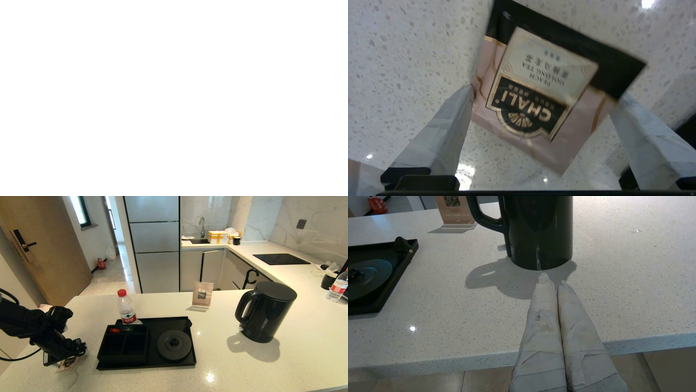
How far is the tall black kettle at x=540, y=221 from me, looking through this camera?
0.385 metres

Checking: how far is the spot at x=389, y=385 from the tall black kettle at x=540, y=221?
1.297 metres

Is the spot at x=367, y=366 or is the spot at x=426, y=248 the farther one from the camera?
the spot at x=426, y=248

